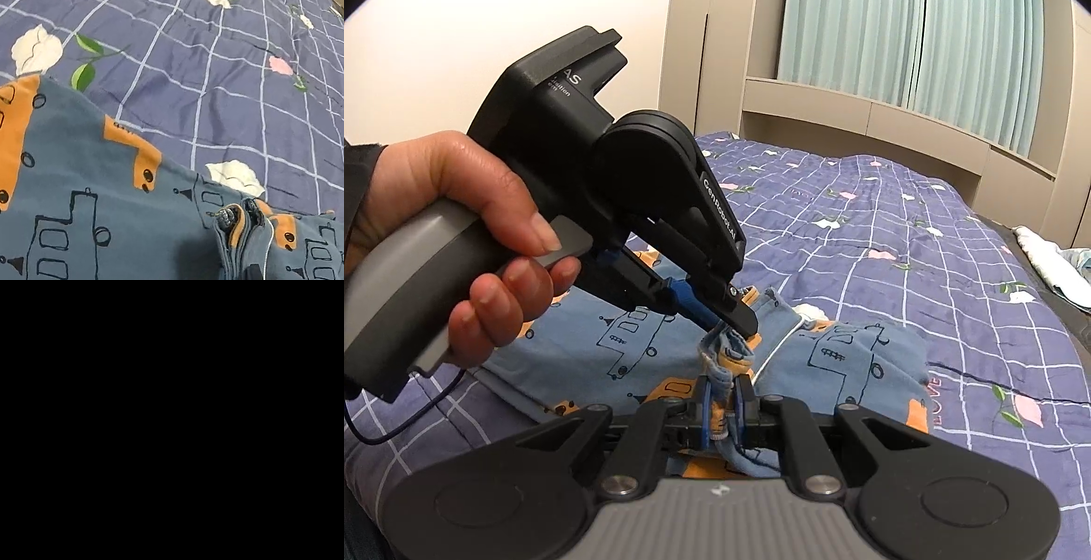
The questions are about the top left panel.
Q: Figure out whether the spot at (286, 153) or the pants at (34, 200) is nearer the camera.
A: The pants at (34, 200).
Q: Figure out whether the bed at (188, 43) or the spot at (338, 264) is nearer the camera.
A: The spot at (338, 264).
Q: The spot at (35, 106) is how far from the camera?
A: Roughly 18.0 centimeters.
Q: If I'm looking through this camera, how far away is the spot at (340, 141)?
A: Roughly 35.1 centimeters.
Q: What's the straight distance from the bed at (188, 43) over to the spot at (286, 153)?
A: Roughly 15.0 centimeters.
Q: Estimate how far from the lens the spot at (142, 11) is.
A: Roughly 30.8 centimeters.
